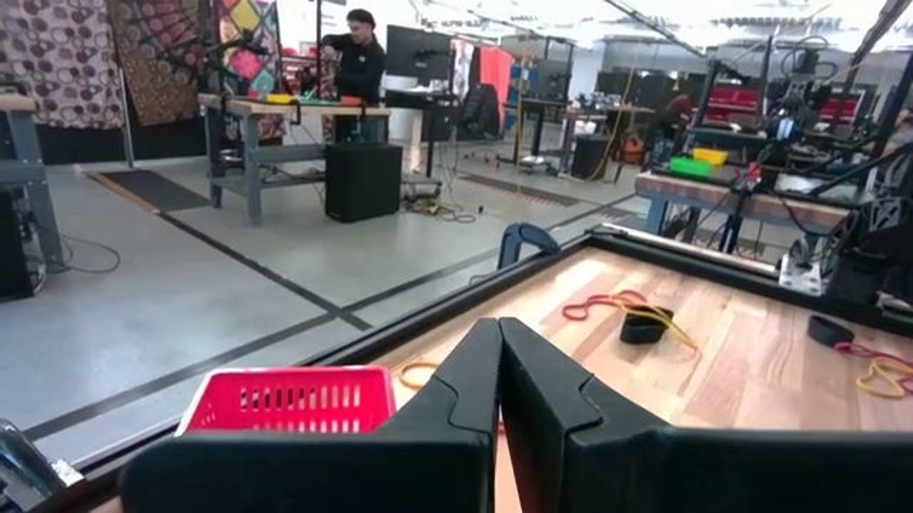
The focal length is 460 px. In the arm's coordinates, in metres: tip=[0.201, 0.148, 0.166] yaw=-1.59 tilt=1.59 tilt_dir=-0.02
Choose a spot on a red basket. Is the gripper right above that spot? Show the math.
Red basket: pixel (300, 399)
Where the gripper would land: below the image
Error right in the image: about -0.101 m
Error up in the image: about 0.150 m
Image right, in the arm's axes = (cos(yaw), sin(yaw)) = (cos(-1.59), sin(-1.59)) = (-0.019, -1.000)
Image up, in the arm's axes = (-sin(yaw), cos(yaw)) = (1.000, -0.019)
Move = error right * image right + error up * image up = -0.101 * (-0.019, -1.000) + 0.150 * (1.000, -0.019) = (0.152, 0.098) m
Target = tip + move = (0.201, 0.148) + (0.152, 0.098) = (0.353, 0.246) m
Length of the move = sqrt(0.152^2 + 0.098^2) = 0.181 m
Lined up (within 0.02 m)? 0.181 >= 0.02, so no
